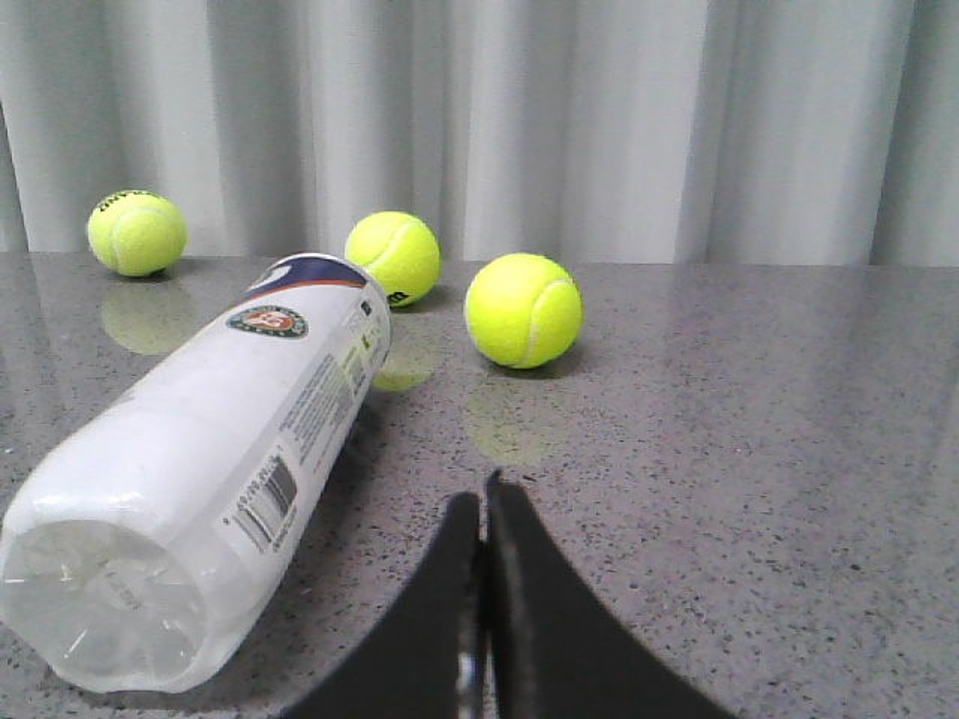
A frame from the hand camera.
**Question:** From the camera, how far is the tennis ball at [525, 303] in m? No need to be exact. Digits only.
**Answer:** 0.40

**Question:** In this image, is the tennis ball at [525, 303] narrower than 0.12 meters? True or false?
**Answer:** True

